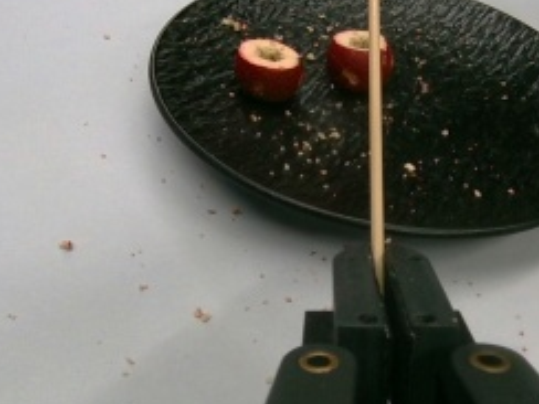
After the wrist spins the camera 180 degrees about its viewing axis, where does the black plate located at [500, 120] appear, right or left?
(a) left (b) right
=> (a)
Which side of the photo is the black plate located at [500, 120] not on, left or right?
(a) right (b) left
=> (b)
